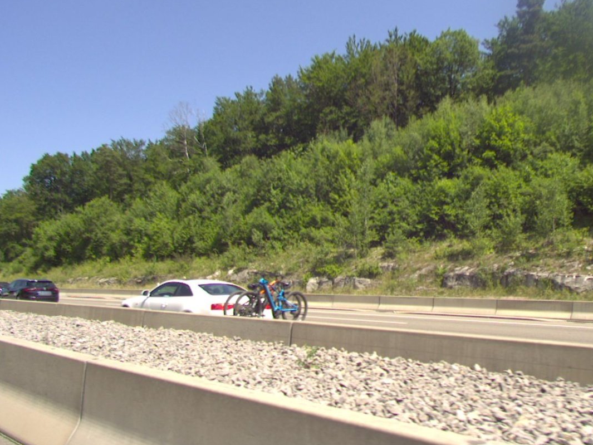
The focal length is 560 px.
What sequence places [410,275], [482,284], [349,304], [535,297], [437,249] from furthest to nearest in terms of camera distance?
[437,249] → [410,275] → [482,284] → [535,297] → [349,304]

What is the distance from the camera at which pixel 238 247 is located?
55.3m

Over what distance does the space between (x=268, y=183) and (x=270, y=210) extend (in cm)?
334

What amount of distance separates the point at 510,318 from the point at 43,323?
1982 centimetres

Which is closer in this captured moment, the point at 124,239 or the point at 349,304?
the point at 349,304

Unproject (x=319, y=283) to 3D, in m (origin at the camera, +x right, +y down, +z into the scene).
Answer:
(1.74, 4.34, 40.62)

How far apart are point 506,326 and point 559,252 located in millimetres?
12906

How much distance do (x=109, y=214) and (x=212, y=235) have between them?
2473cm

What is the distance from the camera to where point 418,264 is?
36.2 meters

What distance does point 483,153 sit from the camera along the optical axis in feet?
138

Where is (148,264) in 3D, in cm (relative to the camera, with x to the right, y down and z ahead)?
(-1668, 482, 6561)

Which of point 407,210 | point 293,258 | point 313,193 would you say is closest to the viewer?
point 407,210

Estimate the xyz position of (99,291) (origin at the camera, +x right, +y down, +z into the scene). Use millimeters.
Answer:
(-21987, 7624, 65108)

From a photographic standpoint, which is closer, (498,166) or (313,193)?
(498,166)

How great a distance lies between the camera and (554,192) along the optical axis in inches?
1180

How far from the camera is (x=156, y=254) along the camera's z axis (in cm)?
6583

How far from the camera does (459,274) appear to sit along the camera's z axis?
3241 centimetres

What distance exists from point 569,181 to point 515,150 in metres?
4.92

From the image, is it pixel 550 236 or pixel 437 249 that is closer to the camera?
pixel 550 236

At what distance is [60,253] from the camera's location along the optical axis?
3292 inches

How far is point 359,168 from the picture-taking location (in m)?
51.1

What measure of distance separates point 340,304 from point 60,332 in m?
4.50

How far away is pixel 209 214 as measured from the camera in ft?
202
